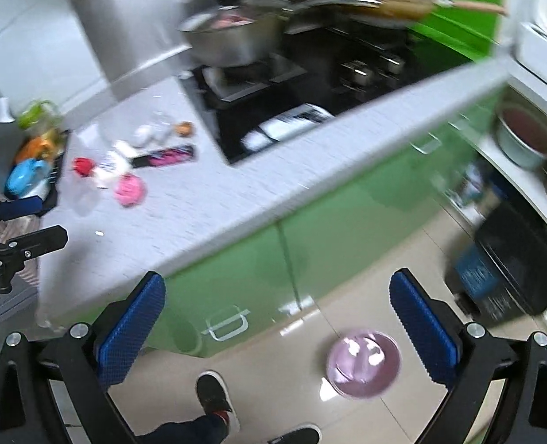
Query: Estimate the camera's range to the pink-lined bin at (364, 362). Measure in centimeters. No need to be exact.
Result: 80
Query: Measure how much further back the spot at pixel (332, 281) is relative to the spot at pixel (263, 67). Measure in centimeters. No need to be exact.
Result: 39
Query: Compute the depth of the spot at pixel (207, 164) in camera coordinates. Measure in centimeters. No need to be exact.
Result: 42
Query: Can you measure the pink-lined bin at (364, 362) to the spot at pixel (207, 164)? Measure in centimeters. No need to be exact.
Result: 80
